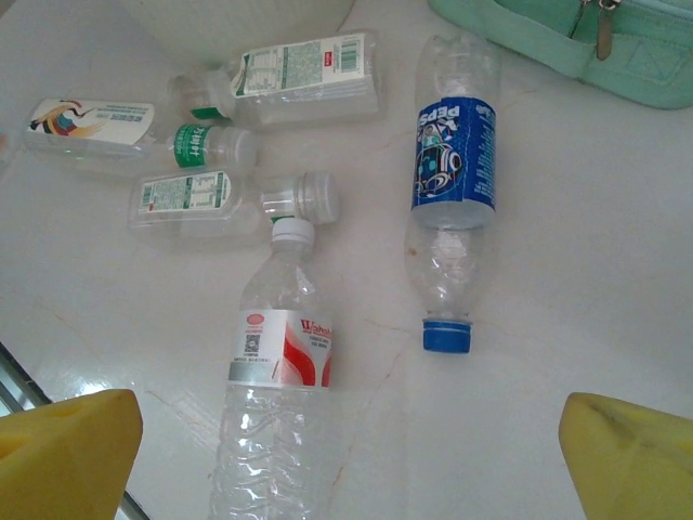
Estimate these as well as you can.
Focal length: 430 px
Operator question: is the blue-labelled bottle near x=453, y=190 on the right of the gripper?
Yes.
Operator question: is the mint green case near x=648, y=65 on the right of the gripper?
Yes.
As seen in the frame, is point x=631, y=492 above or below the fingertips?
Below.
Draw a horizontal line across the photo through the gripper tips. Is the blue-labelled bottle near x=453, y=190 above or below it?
Above.
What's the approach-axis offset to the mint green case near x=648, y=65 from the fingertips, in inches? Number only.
9.8
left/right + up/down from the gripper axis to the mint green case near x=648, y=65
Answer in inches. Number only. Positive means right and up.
8.0, 2.4
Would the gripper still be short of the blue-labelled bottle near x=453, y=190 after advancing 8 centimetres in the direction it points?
Yes.
